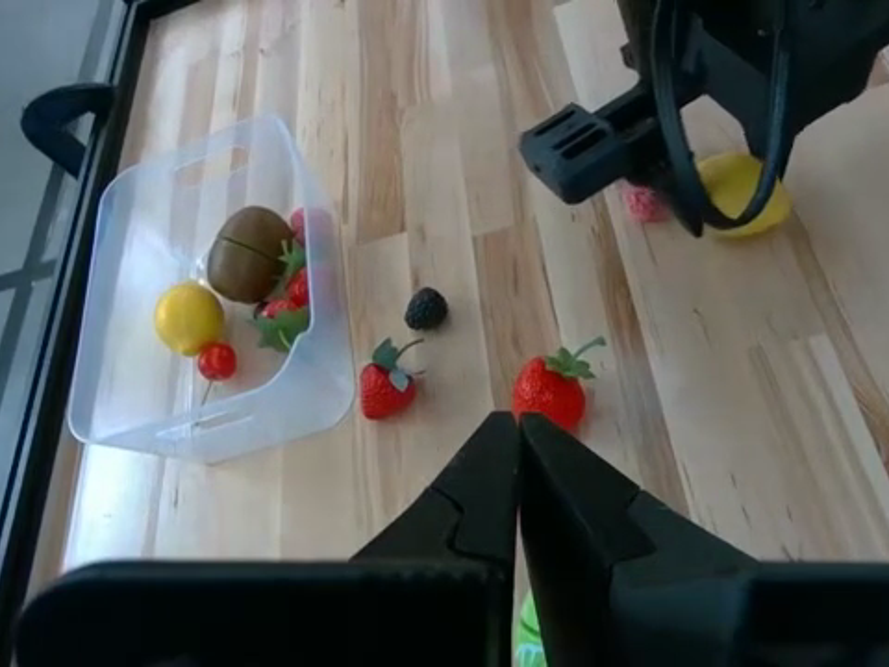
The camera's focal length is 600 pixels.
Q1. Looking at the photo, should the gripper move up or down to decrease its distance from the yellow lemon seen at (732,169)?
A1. up

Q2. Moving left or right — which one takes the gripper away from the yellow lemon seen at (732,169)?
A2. left

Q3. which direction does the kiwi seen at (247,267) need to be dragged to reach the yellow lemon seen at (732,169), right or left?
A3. right

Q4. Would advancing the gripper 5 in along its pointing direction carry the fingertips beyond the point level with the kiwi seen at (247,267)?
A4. Nope

